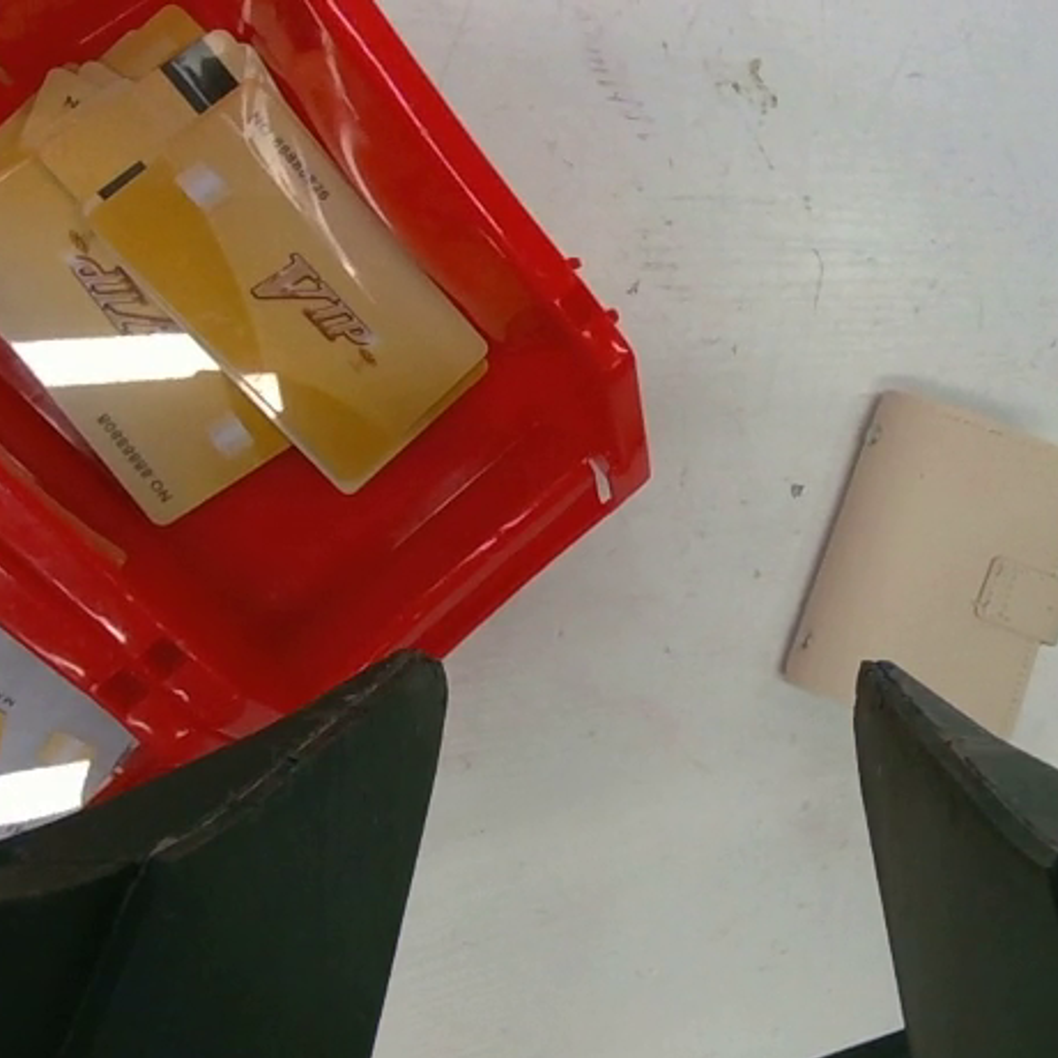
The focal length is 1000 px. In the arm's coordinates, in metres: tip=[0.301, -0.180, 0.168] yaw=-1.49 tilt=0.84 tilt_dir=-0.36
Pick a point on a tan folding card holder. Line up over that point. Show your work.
Tan folding card holder: pixel (937, 596)
Going straight down, the gripper lands at: (473, 570)
Offset right in the image ≈ 0.159 m
Offset up in the image ≈ -0.021 m
Image right, in the arm's axes = (cos(yaw), sin(yaw)) = (cos(-1.49), sin(-1.49)) = (0.081, -0.997)
Image up, in the arm's axes = (-sin(yaw), cos(yaw)) = (0.997, 0.081)
Move = offset right · image right + offset up · image up = 0.159 · (0.081, -0.997) + (-0.021) · (0.997, 0.081) = (-0.008, -0.160) m
New position = tip + move = (0.301, -0.180) + (-0.008, -0.160) = (0.293, -0.340) m
Length of the move = √((-0.008)² + (-0.160)²) = 0.160 m
Lined up before moving (within 0.02 m)? 0.160 ≥ 0.02, so no
